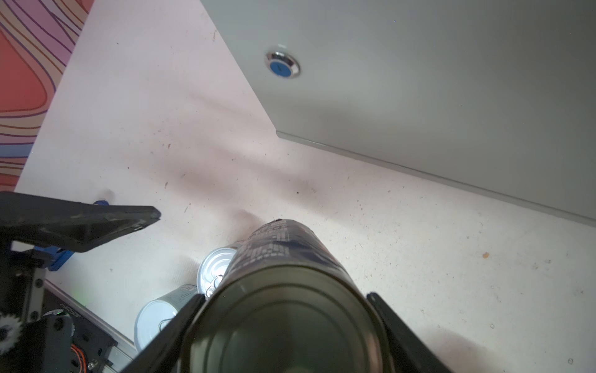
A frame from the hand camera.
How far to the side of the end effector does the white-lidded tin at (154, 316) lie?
Left: 16.5 cm

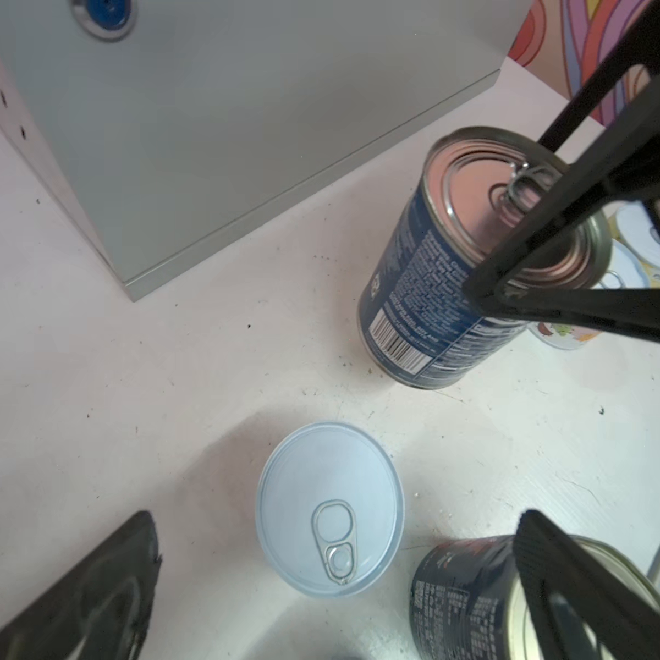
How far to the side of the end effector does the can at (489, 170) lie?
Right: 7.0 cm

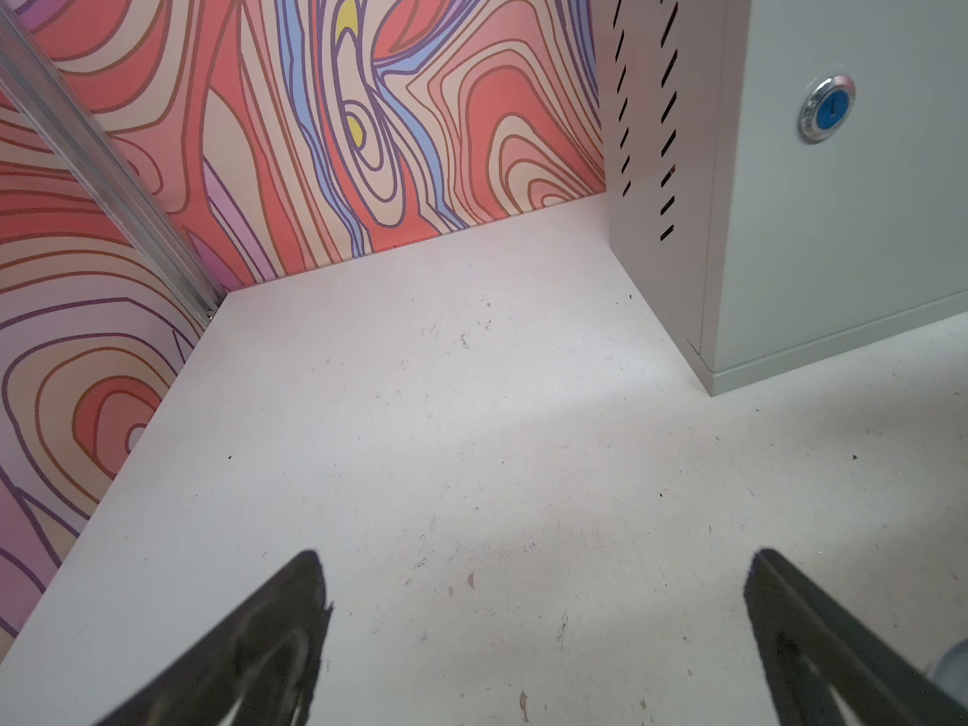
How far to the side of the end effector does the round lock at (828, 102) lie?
Right: 13.5 cm

